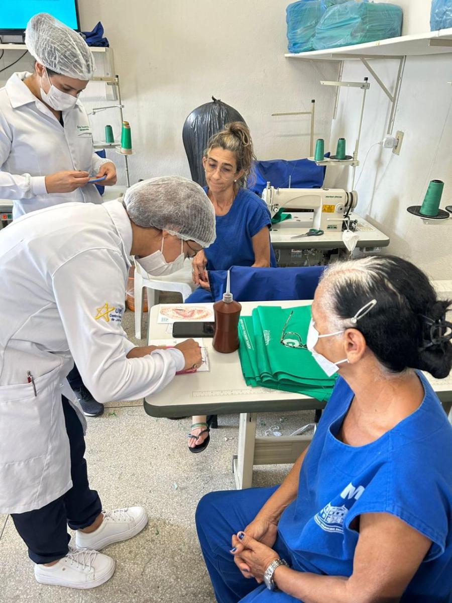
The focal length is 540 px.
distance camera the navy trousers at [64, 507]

151.6cm.

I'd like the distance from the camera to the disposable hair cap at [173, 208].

133.2cm.

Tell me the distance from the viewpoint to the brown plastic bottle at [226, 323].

152.8cm.

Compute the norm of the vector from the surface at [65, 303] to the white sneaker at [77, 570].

92.3cm.

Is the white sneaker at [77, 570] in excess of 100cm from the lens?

Yes.

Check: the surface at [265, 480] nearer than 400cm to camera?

Yes.

